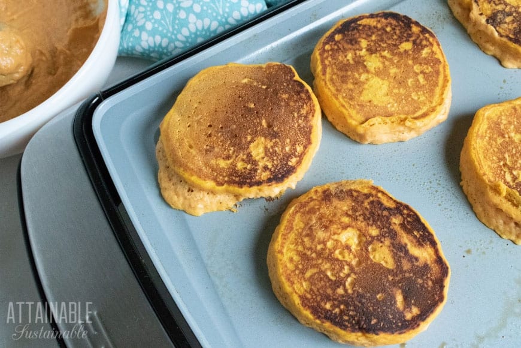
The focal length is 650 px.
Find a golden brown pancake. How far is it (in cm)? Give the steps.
Pixel: (239, 134)
Edge pixels: (159, 177), (314, 95)
Apparent size = sqrt((314 - 159)^2 + (177 - 95)^2) = 175 px
Real size ≈ 9.6 cm
Distance from the camera = focal length * real size / apparent size = 650 * 9.6 / 175 = 35.7 cm
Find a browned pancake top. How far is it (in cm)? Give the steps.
Pixel: (362, 260)
Edge pixels: (287, 215), (439, 305)
Apparent size = sqrt((439 - 287)^2 + (305 - 215)^2) = 177 px
Real size ≈ 9.2 cm
Distance from the camera = focal length * real size / apparent size = 650 * 9.2 / 177 = 33.8 cm
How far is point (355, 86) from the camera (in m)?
0.372
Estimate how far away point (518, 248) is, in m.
0.355
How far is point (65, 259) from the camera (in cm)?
32.1
